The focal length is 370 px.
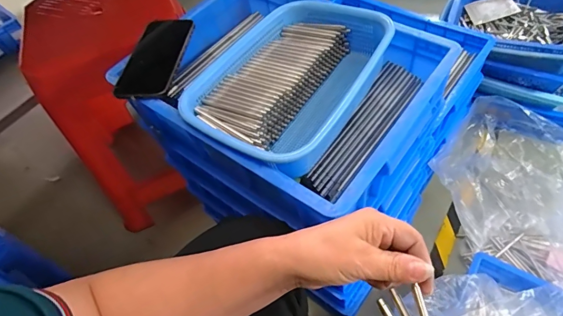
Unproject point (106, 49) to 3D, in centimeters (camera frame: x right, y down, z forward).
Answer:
(-29.6, -18.6, 64.8)

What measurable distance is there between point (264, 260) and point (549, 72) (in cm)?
83.8

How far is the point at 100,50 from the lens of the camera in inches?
25.43

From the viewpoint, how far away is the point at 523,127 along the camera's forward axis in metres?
0.904

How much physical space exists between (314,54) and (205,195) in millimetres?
374

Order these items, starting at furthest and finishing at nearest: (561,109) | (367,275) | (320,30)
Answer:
(561,109) > (320,30) > (367,275)

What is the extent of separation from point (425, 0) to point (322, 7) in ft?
3.426

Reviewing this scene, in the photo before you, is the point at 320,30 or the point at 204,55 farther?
the point at 204,55

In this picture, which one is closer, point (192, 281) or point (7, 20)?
point (192, 281)

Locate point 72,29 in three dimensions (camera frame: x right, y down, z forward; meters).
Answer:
(-0.380, -0.237, 0.700)

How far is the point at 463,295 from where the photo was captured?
0.629m

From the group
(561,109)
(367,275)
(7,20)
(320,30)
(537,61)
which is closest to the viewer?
(367,275)

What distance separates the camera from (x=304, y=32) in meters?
0.578

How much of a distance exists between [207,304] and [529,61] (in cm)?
85.2

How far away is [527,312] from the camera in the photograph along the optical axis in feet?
1.537

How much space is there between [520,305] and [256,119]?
1.397ft

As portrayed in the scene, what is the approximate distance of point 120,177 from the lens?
838 mm

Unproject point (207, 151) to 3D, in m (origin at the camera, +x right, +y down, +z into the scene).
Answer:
(-0.102, -0.010, 0.526)

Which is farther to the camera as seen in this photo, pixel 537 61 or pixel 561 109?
pixel 561 109

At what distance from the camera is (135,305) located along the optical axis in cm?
34.1

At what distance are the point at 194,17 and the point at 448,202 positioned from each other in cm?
69.4

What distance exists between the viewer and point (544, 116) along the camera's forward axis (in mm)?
882

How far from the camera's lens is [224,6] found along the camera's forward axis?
63.5 centimetres
